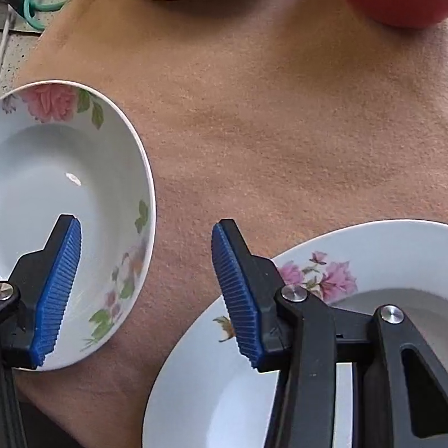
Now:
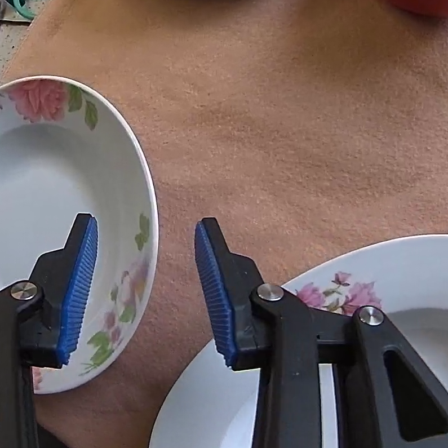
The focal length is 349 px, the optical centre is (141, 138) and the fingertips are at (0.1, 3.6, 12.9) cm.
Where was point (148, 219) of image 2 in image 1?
[147, 207]
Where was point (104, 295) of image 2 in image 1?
[106, 276]
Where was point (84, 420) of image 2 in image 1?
[82, 401]
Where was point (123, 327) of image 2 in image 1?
[122, 303]
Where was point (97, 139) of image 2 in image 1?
[102, 138]
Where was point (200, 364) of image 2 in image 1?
[190, 342]
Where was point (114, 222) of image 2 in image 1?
[114, 211]
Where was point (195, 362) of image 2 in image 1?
[184, 340]
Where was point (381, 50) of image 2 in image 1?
[359, 60]
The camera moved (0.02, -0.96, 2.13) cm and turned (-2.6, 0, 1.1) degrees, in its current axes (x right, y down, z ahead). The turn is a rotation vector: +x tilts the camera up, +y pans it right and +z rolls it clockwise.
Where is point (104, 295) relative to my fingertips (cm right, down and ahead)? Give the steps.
Same point in image 1: (106, 276)
Lens distortion: too large to triangulate
Depth by eye: about 15.4 cm
Right of the camera: about -1.8 cm
Down from the camera: about 7.5 cm
From the fingertips = (right, down, depth) - fingertips = (-1.8, 7.5, 15.4) - (0.1, 3.6, 12.9) = (-1.9, 3.9, 2.5) cm
Between the fingers? no
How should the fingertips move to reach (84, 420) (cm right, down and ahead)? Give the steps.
Same point in image 1: (82, 401)
Lens distortion: too large to triangulate
Depth by eye: about 15.0 cm
Right of the camera: about -3.3 cm
Down from the camera: about 16.2 cm
From the fingertips = (right, down, depth) - fingertips = (-3.3, 16.2, 15.0) - (0.1, 3.6, 12.9) = (-3.4, 12.6, 2.1) cm
Between the fingers? no
